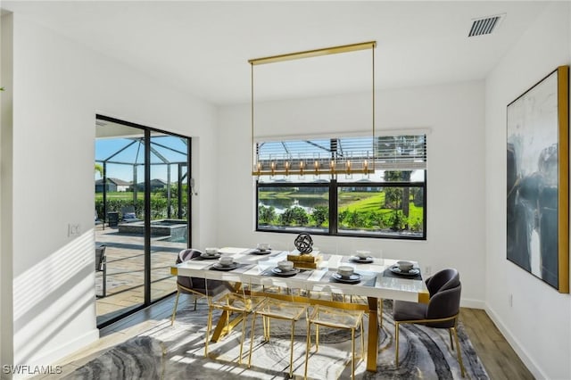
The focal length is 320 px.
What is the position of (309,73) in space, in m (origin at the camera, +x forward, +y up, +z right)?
(3.74, 1.36, 0.28)

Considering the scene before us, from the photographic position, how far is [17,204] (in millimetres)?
2463

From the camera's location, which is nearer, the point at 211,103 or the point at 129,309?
the point at 129,309

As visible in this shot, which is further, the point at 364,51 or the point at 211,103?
the point at 211,103

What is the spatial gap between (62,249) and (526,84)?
426 cm

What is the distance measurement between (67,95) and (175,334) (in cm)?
246

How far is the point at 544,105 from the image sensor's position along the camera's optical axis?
2.35m

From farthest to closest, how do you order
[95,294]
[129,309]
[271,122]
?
[271,122], [129,309], [95,294]

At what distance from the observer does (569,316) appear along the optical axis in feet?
6.77

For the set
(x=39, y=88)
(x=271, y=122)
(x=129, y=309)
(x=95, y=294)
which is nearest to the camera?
(x=39, y=88)

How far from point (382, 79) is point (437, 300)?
264 cm

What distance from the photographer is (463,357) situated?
2.77m

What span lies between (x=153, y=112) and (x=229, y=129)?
1458mm

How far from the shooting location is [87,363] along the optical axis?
267 centimetres

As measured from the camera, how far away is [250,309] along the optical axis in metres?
2.72

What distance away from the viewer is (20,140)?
2.49 m

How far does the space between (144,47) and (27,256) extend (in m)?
2.07

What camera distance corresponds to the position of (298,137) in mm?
4750

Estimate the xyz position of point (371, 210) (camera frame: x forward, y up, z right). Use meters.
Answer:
(4.52, -0.29, 1.21)

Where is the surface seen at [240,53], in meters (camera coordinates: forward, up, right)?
(3.22, 1.36, -0.45)

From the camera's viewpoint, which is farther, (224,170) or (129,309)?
(224,170)

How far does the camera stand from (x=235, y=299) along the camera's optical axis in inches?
116

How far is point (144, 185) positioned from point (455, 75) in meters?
3.94
